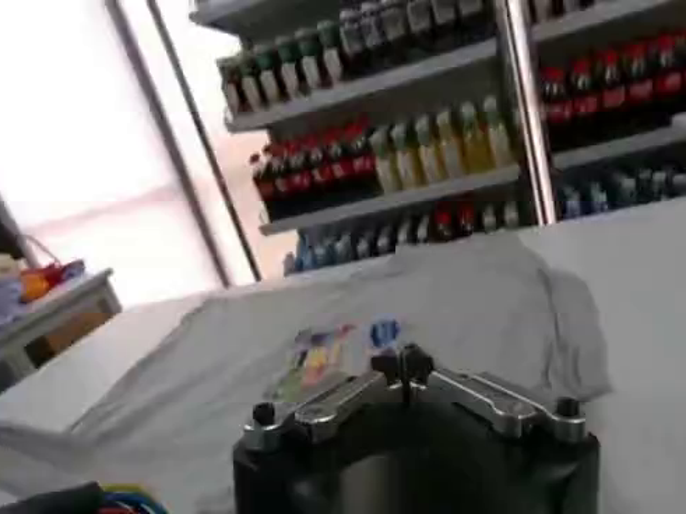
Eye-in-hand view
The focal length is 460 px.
Of the spot at pixel column 178, row 37 and the shirt at pixel column 398, row 314, which has the smaller depth?

shirt at pixel column 398, row 314

Need depth of the spot at pixel column 164, row 189 from the camera. (Unit: m)

2.47

Need depth of the spot at pixel column 340, row 186 from the camera. (Unit: m)

1.55

Give me the range from the camera to the spot at pixel column 417, row 83. (Unit: m)

1.63

Is the spot at pixel column 344, row 197 at less than 0.66 meters from the camera?

no

